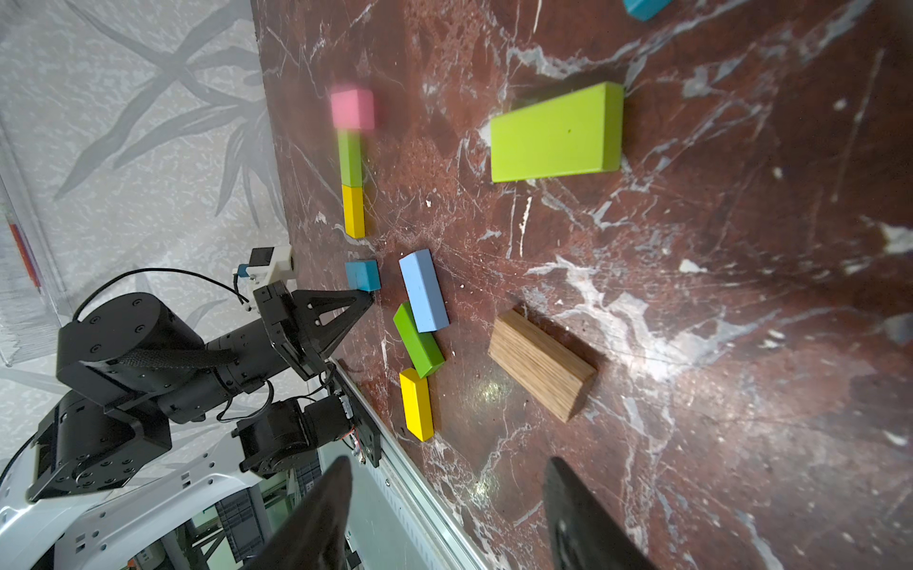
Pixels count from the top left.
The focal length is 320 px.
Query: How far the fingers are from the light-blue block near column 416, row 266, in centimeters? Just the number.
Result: 17.2
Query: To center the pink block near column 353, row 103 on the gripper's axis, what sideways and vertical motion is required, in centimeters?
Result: 8.3 to the left, 9.6 up
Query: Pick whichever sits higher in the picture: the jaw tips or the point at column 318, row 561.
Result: the jaw tips
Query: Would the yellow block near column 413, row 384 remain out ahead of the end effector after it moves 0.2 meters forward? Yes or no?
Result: no
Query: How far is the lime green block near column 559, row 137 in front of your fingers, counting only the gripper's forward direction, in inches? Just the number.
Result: 3.5
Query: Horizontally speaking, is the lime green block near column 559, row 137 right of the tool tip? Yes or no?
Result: yes
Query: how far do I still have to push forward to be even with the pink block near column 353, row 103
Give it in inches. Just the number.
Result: 9.9
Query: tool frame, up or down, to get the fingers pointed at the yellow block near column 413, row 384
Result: down
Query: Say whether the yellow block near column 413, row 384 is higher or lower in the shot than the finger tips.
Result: higher
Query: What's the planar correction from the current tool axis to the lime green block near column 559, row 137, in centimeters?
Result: 4.7 to the right, 8.0 up
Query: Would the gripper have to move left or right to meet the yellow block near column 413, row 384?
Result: left
